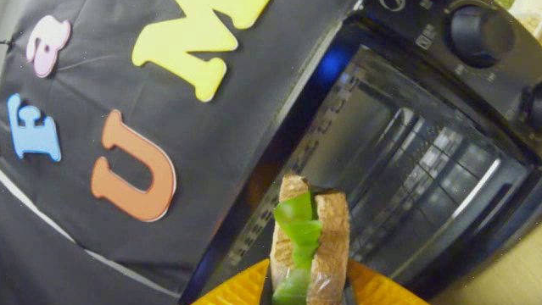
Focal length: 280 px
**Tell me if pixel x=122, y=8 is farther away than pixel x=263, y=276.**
yes

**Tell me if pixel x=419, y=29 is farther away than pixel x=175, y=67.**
no

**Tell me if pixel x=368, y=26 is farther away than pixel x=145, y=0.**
no

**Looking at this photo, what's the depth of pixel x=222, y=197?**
0.662 meters

